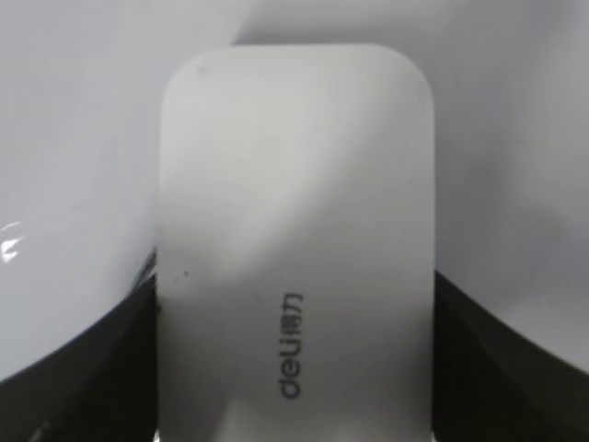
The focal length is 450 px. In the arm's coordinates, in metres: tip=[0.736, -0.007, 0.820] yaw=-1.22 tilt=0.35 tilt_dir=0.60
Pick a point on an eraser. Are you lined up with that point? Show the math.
Eraser: at (294, 231)
Where the gripper would land: (292, 298)
Gap right in the picture ≈ 0.003 m
Gap up in the picture ≈ 0.021 m
Picture right, in the arm's axes = (cos(yaw), sin(yaw)) = (cos(-1.22), sin(-1.22)) = (0.344, -0.939)
Picture up, in the arm's axes = (-sin(yaw), cos(yaw)) = (0.939, 0.344)
Move = gap right × picture right + gap up × picture up = 0.003 × (0.344, -0.939) + 0.021 × (0.939, 0.344) = (0.021, 0.004) m
New position = tip + move = (0.736, -0.007) + (0.021, 0.004) = (0.757, -0.003) m
Distance to move = √(0.021² + 0.004²) = 0.021 m
Lined up (within 0.02 m)? 0.021 ≥ 0.02, so no
